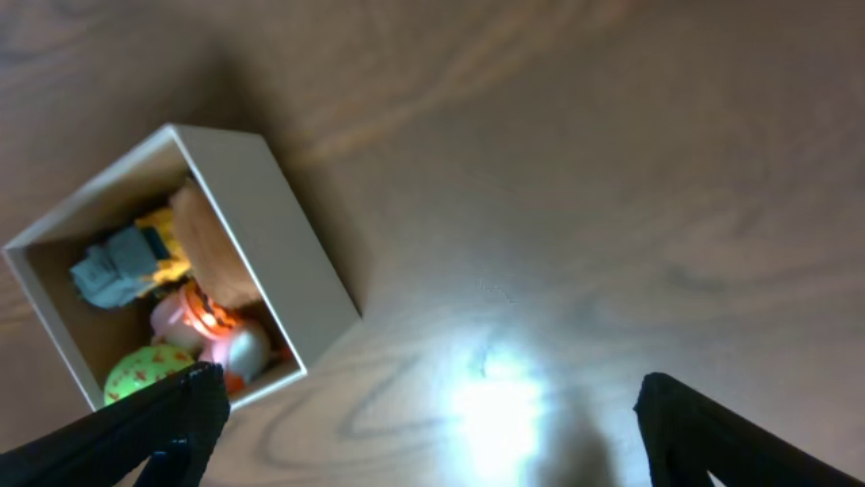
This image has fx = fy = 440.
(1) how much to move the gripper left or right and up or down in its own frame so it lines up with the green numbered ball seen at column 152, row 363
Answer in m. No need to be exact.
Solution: To center the green numbered ball seen at column 152, row 363 on the tool axis, the gripper moves 0.21 m left and 0.15 m down.
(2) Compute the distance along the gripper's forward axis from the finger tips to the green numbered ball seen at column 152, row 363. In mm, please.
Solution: The green numbered ball seen at column 152, row 363 is 191 mm ahead.
